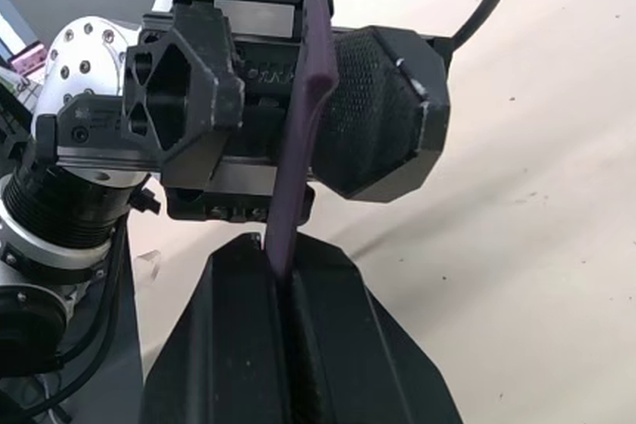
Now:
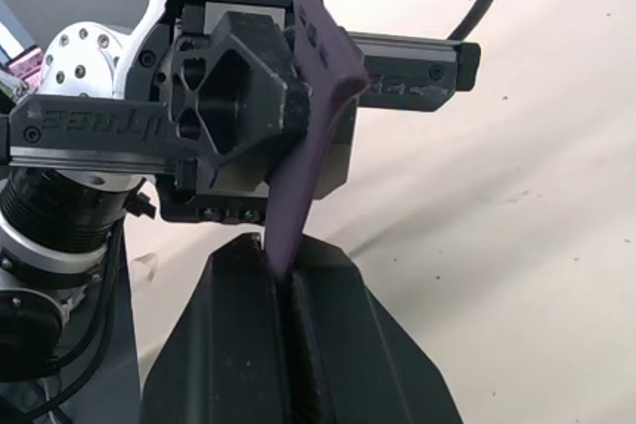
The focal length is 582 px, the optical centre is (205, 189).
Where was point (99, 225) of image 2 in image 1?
[103, 220]
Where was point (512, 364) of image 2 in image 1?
[519, 366]
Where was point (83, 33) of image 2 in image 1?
[88, 28]
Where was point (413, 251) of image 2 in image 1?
[419, 252]
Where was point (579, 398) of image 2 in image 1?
[586, 401]
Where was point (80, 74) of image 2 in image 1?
[85, 69]
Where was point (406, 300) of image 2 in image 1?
[412, 301]
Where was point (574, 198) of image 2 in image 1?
[582, 200]
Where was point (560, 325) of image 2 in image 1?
[567, 328]
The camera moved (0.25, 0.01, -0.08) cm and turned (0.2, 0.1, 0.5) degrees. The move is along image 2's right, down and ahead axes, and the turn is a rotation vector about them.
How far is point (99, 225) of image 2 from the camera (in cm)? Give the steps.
Same point in image 1: (103, 220)
Lens distortion: small
With the camera's turn undone = (103, 220) rotated by (-0.2, -0.1, -0.5) degrees = (102, 223)
Shift in x = 102 - 99 = 3 px, too small to triangulate
Depth by eye ≈ 29.7 cm
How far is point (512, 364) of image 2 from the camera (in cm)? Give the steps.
Same point in image 1: (519, 366)
Lens distortion: small
With the camera's turn undone = (519, 366) rotated by (-0.2, -0.1, -0.5) degrees = (520, 365)
Shift in x = 520 - 512 = 8 px, too small to triangulate
Depth by eye ≈ 22.5 cm
